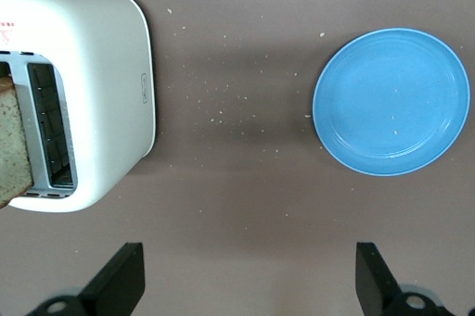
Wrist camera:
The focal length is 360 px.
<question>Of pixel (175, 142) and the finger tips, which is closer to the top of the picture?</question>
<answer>Pixel (175, 142) is nearer the top of the picture than the finger tips.</answer>
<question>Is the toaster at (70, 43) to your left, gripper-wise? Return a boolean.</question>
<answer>true</answer>
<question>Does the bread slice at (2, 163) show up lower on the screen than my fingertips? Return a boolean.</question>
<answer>False.</answer>
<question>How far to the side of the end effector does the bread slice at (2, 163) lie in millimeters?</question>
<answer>235 millimetres to the left, roughly.</answer>
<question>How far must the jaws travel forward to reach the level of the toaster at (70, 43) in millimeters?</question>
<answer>159 millimetres from the fingertips.</answer>
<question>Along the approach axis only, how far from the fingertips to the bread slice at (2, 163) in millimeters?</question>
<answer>Roughly 158 millimetres.</answer>
